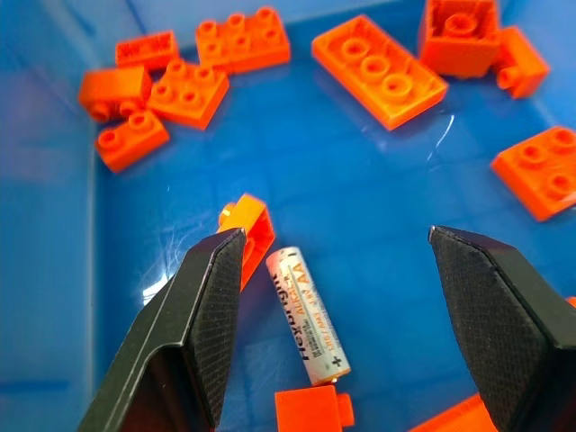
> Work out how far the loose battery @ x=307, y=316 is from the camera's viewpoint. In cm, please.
12.3cm
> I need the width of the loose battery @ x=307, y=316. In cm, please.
1.4cm
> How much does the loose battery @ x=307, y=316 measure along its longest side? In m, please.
0.049m
